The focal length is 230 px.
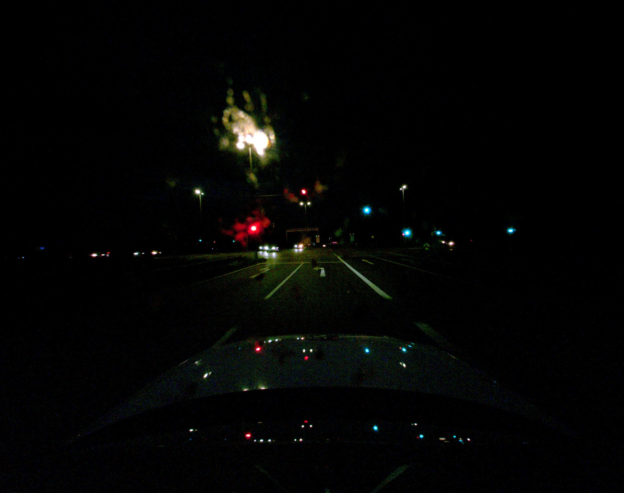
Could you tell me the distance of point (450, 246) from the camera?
138 ft

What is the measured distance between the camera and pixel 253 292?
25.4 feet

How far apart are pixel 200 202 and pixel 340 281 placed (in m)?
40.6

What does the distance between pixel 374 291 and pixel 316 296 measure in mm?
1937

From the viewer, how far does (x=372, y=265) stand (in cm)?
1592

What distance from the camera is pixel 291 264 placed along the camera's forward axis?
17.9m

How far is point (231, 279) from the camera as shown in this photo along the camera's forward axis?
35.2 feet

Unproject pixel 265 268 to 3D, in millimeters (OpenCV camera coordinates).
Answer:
(-3448, 1547, 15853)

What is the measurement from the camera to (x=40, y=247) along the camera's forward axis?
5133cm

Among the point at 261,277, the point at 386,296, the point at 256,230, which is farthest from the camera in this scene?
the point at 256,230

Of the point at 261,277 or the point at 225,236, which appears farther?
the point at 225,236

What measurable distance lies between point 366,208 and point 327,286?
2277cm

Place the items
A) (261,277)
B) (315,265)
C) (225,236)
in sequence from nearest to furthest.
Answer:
(261,277), (315,265), (225,236)

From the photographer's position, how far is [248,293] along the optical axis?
766 cm

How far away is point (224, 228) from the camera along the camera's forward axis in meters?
66.3

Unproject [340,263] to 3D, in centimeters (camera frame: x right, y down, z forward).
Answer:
(187, 141, 1800)

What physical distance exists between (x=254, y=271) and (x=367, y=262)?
29.8ft

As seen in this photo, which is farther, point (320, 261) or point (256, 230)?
point (256, 230)

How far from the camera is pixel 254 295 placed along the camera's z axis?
720 cm

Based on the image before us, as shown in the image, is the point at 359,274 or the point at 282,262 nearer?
the point at 359,274

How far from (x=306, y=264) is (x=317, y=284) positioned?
890 centimetres

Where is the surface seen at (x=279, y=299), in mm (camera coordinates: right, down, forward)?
(-1072, 1526, 6698)

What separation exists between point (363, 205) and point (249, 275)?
20869 mm
